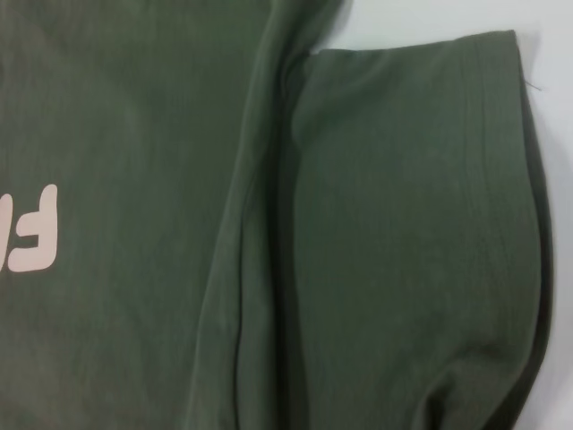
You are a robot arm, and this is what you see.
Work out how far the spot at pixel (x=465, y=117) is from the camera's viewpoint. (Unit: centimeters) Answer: Approximately 20.8 centimeters.
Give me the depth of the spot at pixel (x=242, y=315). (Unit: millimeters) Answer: Maybe 230 millimeters.
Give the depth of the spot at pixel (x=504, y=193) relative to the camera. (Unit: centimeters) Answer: 19.6 centimeters or so.
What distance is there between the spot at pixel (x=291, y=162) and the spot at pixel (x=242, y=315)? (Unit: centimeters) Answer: Best guess: 7.0 centimeters.
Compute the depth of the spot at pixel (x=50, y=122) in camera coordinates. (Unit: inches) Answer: Looks like 12.5 inches.
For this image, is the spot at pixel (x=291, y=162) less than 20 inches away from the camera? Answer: Yes.
